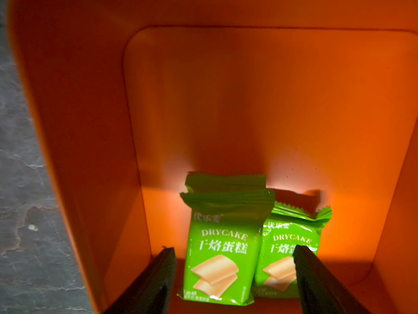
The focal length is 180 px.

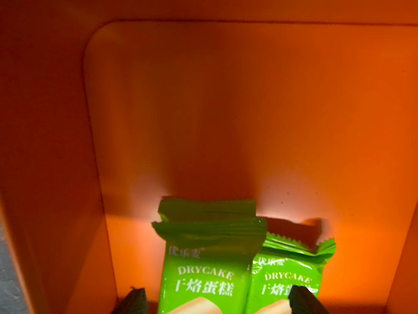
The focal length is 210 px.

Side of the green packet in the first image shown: right.
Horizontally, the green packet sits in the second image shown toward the right.
